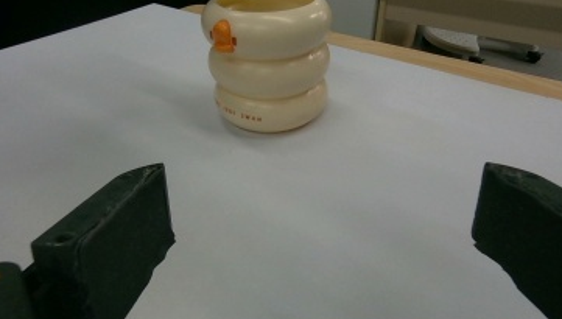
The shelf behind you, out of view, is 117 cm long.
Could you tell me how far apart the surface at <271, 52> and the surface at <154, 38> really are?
about 12.0 in
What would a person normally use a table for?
A table is normally used for putting things on or working at.
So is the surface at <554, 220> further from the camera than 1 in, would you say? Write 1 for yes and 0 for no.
1
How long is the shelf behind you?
The shelf behind me is 117 cm long.
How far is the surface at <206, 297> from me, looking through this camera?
about 7.1 in
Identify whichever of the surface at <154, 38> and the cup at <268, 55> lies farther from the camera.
the surface at <154, 38>
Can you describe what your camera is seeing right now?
I see a cream-coloured, ringed cup with an orange beak-like detail standing on a white tabletop, with my two dark gripper fingers at the left and right edges.
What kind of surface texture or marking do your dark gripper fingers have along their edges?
Their edges look worn and scuffed, with lighter scrape marks.
